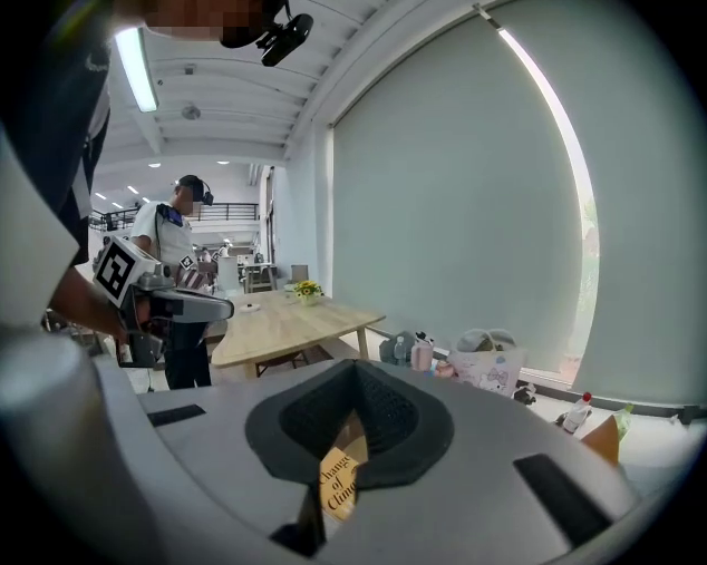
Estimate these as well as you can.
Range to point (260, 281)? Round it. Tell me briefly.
Roughly 3.0 m from the viewpoint.
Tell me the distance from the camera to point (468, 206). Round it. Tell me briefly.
About 0.7 m from the camera.
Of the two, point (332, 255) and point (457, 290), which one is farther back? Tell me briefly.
Point (332, 255), I'd say.
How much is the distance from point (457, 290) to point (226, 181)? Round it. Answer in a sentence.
I'd say 9.2 m.
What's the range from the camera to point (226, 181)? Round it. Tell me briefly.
Depth: 5.8 m.
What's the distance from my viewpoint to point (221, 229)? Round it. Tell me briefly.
Maybe 6.3 m.
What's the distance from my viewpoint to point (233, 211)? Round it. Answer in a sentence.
It's roughly 6.4 m from the lens.
